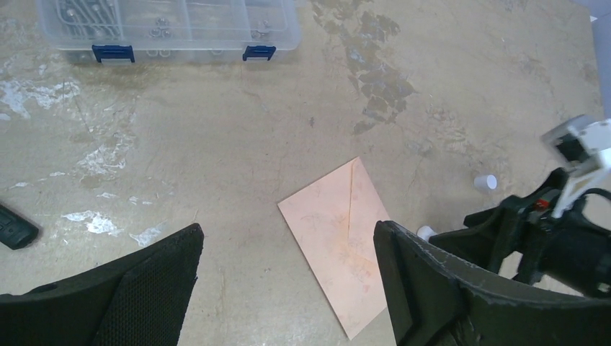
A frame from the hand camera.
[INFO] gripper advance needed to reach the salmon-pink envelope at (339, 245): 8.3 cm
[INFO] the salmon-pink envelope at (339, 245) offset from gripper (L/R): Right by 3.9 cm
